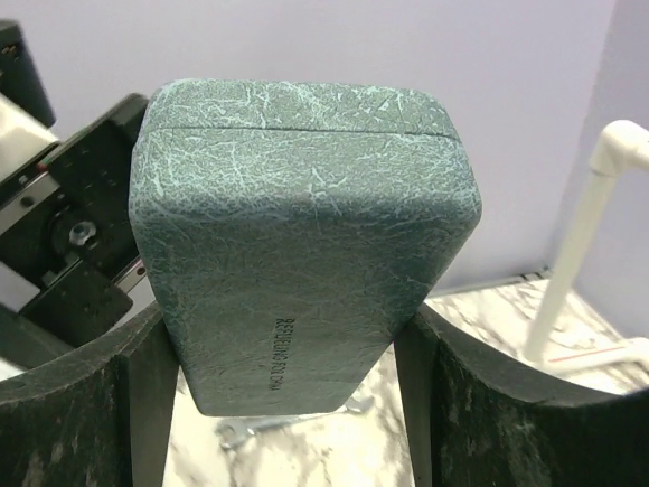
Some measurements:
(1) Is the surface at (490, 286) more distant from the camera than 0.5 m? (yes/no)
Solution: yes
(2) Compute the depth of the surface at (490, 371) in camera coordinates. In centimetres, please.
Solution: The depth is 7.9 cm.
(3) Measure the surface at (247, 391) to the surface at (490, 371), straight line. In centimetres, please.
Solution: The distance is about 10.3 cm.
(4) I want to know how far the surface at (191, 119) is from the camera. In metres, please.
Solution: Close to 0.078 m.
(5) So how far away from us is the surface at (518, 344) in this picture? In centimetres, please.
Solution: 70.8 cm.
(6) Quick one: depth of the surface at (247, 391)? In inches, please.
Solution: The camera is 6.2 in from the surface at (247, 391).
